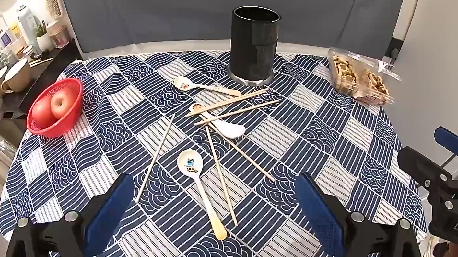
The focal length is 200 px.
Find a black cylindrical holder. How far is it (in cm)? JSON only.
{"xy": [255, 44], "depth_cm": 37.6}
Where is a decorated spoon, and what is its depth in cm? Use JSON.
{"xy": [196, 177], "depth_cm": 30.5}
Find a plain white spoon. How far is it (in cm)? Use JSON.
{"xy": [230, 130], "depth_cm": 35.0}
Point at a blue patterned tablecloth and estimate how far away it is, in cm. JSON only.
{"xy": [311, 141], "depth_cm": 35.3}
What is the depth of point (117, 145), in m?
0.35
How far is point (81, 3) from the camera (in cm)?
46.2
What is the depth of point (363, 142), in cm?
34.3
